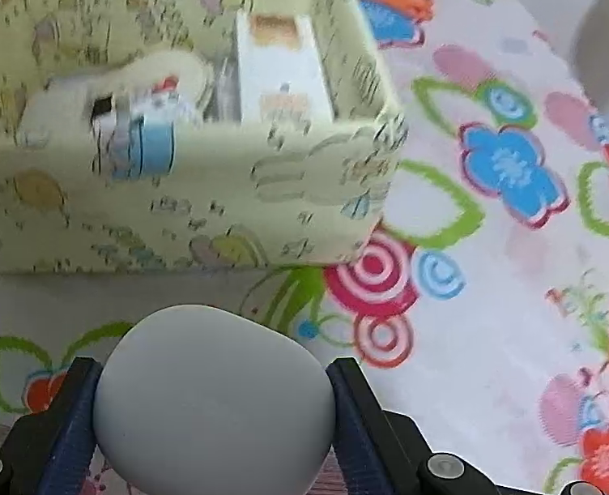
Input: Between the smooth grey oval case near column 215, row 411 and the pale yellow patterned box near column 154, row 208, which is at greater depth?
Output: the pale yellow patterned box
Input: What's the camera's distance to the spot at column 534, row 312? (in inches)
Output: approx. 10 in
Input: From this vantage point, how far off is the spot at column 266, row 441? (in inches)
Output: approx. 4 in
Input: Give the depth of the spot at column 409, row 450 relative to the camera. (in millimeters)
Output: approx. 85 mm
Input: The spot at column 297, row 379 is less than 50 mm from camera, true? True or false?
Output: false
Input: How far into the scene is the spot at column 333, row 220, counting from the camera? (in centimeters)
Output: approx. 21 cm
